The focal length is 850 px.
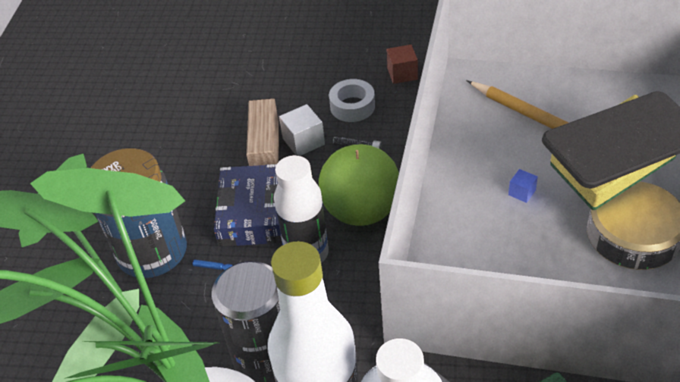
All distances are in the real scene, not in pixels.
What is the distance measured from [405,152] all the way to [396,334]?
15.6 cm

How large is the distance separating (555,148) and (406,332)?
0.205m

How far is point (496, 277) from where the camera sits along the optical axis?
0.634m

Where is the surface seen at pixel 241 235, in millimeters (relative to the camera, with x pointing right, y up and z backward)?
(-95, -43, -816)

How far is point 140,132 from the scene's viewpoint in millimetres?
949

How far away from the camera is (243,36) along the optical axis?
3.457 ft

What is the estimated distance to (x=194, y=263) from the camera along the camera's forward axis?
81.0cm

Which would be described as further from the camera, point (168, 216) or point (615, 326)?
point (168, 216)

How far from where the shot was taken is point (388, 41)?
3.364 ft

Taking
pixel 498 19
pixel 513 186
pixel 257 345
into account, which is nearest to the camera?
pixel 257 345

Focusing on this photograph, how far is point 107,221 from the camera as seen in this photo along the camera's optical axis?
74.6cm

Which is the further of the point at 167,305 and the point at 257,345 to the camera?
the point at 167,305

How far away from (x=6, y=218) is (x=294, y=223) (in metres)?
0.306

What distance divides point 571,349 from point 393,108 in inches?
14.35

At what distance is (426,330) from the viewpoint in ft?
2.323

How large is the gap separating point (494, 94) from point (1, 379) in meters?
0.570

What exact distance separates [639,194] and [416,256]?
0.703ft

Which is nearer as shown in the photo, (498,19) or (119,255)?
(119,255)

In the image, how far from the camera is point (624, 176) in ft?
2.472

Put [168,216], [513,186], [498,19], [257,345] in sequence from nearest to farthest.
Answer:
[257,345], [168,216], [513,186], [498,19]

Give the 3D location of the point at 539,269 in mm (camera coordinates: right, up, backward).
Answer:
(184, -72, -779)

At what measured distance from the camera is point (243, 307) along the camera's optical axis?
61.6 cm

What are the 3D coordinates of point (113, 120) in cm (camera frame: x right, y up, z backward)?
(-25.9, 8.1, -96.6)
